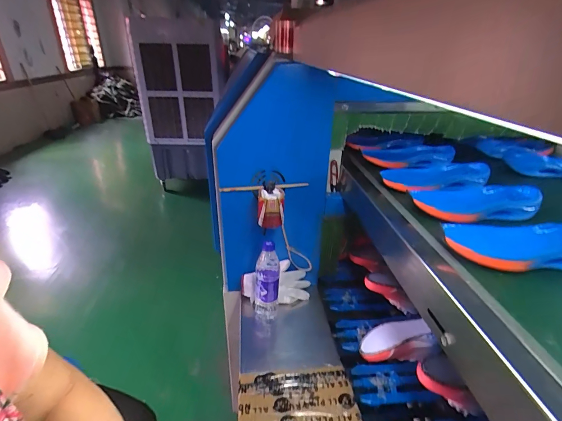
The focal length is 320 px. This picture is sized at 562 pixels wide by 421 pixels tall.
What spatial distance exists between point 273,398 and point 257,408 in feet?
0.124

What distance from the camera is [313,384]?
691 millimetres

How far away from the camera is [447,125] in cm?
82.4

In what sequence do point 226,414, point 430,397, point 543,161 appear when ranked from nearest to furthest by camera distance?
point 430,397
point 543,161
point 226,414

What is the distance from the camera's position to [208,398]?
61.98 inches

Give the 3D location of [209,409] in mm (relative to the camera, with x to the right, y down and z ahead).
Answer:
(-345, 967, 1539)

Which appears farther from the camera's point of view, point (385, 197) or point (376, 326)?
point (376, 326)

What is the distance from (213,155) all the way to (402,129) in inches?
19.55

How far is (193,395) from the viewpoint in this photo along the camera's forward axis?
1.605 meters

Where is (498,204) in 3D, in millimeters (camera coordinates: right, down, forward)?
(392, -12, 570)

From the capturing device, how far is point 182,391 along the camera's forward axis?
64.05 inches

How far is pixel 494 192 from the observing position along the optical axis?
632 millimetres

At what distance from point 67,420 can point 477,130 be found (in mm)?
1019

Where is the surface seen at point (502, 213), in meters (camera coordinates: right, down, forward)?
(0.410, 0.005, 0.586)

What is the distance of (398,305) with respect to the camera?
0.885 m

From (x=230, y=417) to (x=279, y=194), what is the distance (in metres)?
1.241

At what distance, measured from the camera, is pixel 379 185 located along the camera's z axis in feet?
2.401

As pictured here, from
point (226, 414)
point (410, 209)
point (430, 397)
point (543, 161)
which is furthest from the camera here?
point (226, 414)

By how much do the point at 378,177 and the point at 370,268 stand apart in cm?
35.4

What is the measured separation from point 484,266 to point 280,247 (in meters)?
0.534

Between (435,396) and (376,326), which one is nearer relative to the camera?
(435,396)

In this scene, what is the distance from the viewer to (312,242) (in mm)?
968

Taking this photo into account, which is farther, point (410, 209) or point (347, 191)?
point (347, 191)
